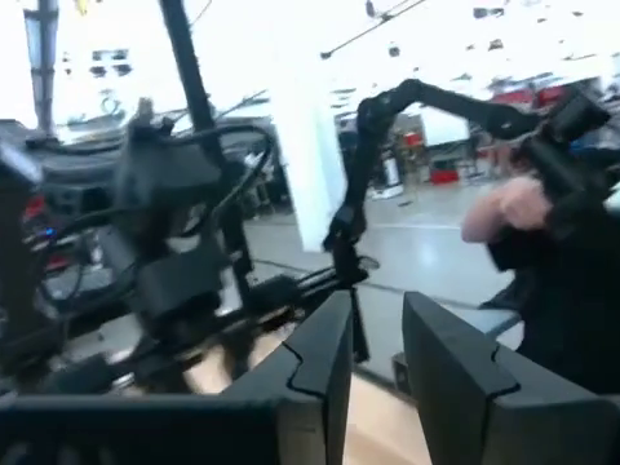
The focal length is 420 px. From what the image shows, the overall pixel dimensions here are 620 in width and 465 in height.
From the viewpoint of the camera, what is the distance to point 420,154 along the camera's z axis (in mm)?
4212

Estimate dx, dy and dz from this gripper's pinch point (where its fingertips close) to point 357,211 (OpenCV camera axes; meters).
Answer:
(0.081, -0.064, 0.753)

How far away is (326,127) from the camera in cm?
373.9

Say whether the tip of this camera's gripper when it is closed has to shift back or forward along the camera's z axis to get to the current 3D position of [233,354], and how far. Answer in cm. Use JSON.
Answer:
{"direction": "forward", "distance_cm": 20.4}

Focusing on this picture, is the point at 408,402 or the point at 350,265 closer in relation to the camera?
the point at 408,402

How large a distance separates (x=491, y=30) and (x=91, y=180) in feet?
14.48

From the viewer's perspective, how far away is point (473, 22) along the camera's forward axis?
387.4 centimetres

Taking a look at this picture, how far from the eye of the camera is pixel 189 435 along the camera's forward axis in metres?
0.04

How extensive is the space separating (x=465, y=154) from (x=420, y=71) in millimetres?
933

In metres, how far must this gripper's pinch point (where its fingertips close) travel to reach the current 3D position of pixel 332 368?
0.05

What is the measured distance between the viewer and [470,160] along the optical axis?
409.7 centimetres

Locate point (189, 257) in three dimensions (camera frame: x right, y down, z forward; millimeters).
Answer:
(-86, 18, 306)

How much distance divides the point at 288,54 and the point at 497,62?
200.0 cm

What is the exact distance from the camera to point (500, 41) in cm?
384.3

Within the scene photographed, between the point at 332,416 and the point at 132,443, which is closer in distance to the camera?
the point at 132,443

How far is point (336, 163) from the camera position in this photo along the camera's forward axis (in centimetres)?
378.8

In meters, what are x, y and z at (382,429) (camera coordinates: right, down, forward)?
(0.072, 0.193, 0.402)

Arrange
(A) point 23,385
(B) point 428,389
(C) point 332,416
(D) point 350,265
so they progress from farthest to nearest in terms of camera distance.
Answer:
(D) point 350,265 > (A) point 23,385 > (B) point 428,389 > (C) point 332,416

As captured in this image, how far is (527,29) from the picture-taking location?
3.75 meters

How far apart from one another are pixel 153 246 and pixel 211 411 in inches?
11.27

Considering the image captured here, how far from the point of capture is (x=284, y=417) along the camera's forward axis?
35mm

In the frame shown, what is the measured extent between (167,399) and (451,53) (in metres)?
4.53

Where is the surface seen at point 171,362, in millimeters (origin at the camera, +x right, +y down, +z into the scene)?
(-94, 89, 291)

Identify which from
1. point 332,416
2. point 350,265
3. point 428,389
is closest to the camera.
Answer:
point 332,416

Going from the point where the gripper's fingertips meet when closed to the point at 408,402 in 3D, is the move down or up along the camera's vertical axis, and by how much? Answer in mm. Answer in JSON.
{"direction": "down", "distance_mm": 160}

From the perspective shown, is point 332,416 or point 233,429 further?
point 332,416

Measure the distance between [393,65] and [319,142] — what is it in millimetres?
1212
